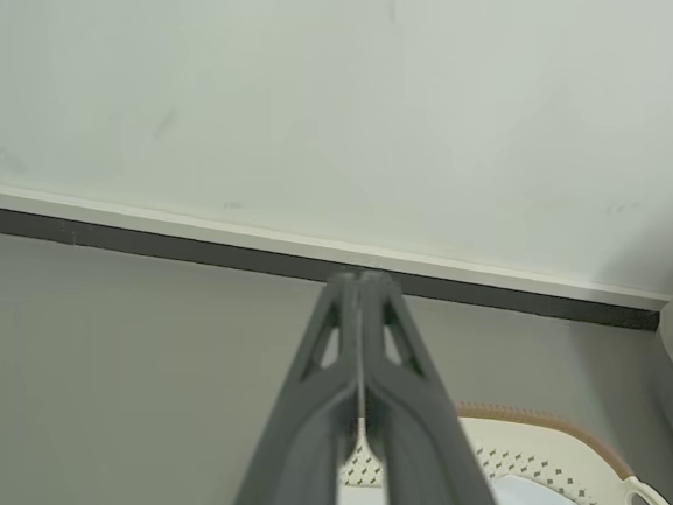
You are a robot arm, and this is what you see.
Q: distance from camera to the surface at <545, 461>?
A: Looks like 48.0cm.
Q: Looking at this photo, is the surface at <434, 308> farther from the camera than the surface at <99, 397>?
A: yes
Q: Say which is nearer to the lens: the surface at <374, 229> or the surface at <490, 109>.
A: The surface at <490, 109> is nearer.
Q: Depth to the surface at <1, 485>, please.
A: Close to 45.1cm.
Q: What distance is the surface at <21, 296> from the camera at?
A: Approximately 58.6cm.
